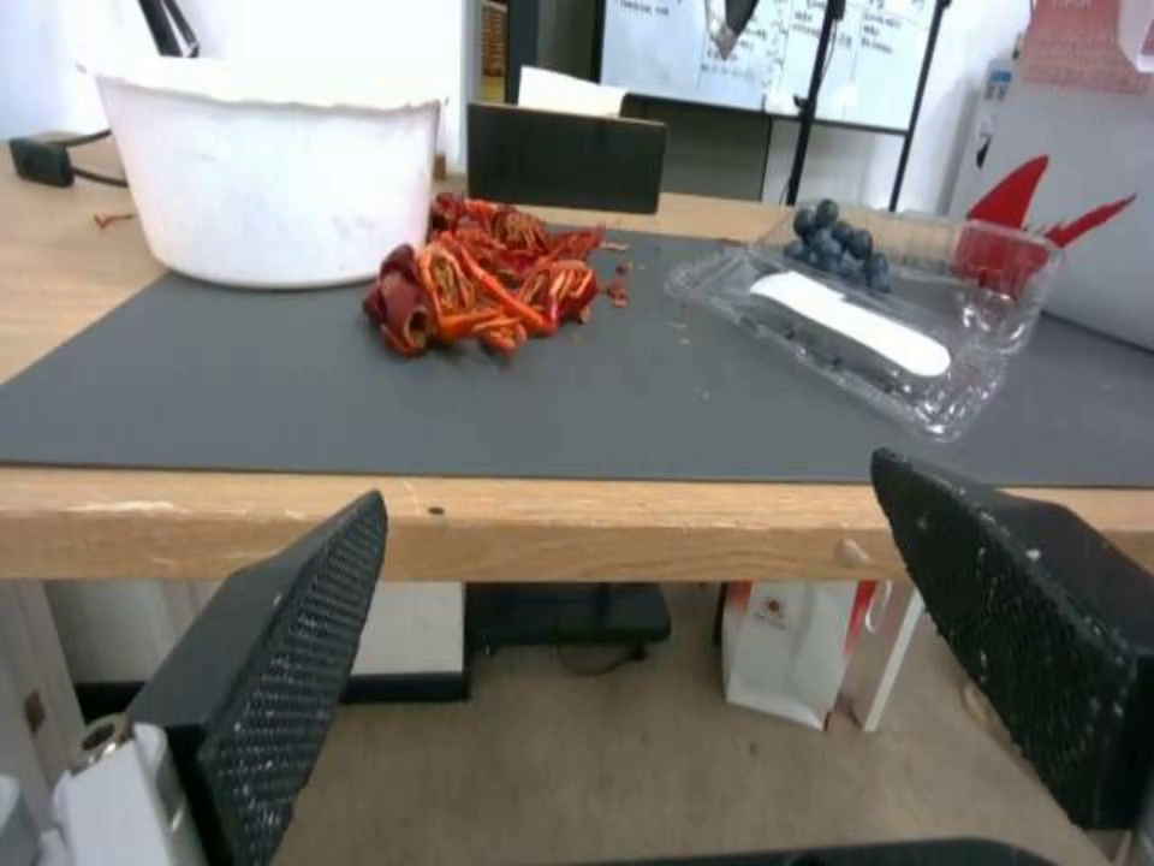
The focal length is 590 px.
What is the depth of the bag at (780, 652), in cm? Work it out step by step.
True size ≈ 24.1 cm
Edge pixels: (722, 649), (850, 656)
Apparent size = √((850 - 722)² + (656 - 649)²) = 128 px
Depth = focal length × true size / apparent size = 590 × 24.1 / 128 = 111.1 cm
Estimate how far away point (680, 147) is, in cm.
276.1
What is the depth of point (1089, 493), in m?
0.28
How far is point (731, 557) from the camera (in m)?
0.24
